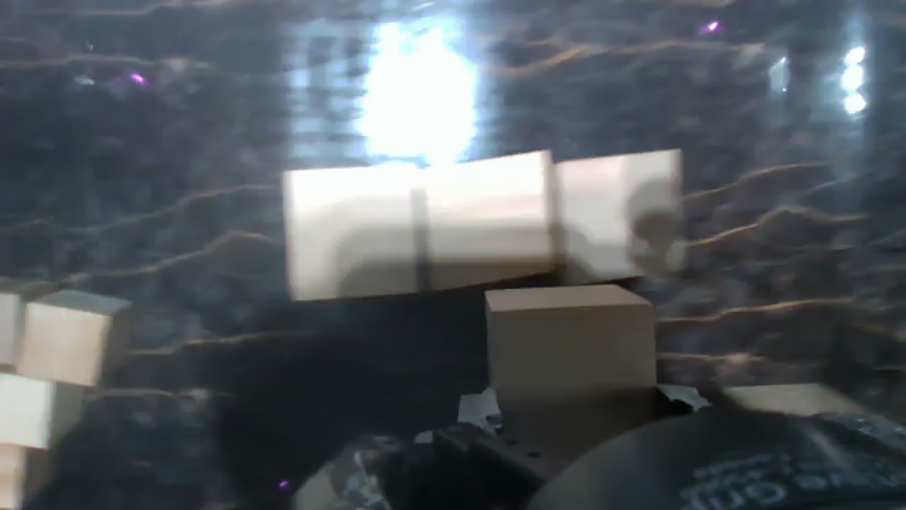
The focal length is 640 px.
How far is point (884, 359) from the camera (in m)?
0.331
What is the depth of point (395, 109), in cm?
29.1
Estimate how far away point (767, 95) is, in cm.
31.0
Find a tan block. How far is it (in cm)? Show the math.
Position in the image: (486, 186)
Opposite edges: (485, 160), (494, 281)
Size in the image = √((494 − 485)² + (281 − 160)²) = 121 px
Actual size ≈ 5.7 cm
Distance = focal length × actual size / size in the image = 640 × 5.7 / 121 = 30.1 cm
